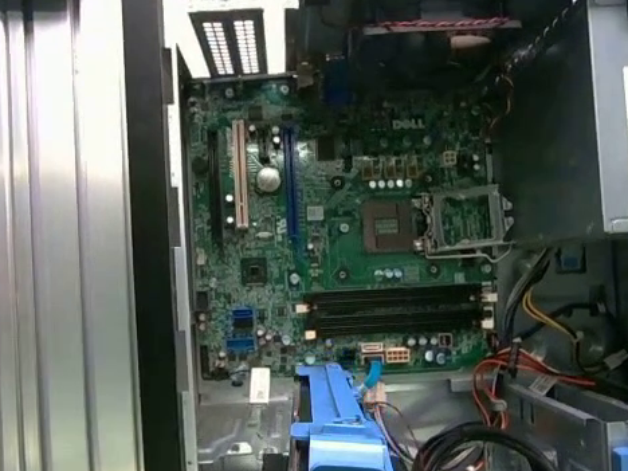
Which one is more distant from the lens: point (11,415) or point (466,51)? point (11,415)
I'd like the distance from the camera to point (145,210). 27.3 cm
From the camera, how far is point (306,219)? 43.4 cm
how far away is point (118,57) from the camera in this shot 45.8 cm
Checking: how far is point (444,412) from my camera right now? 43.6 cm
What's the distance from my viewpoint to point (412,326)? 42.4 cm
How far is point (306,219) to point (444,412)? 19.8 cm
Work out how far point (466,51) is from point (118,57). 28.7 cm
